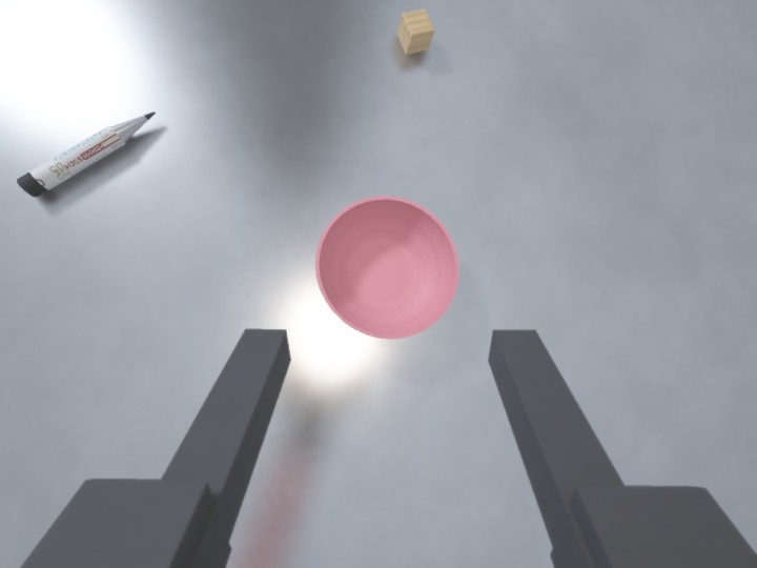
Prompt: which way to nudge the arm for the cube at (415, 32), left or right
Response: Right.

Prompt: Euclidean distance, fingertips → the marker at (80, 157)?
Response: Roughly 0.312 m.

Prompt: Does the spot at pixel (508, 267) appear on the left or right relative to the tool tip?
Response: Right.

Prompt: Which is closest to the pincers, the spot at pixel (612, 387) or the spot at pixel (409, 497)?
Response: The spot at pixel (409, 497).

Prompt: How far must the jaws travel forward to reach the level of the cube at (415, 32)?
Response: Roughly 0.321 m.

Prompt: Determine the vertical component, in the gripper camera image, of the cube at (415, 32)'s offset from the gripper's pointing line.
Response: 0.113 m up.

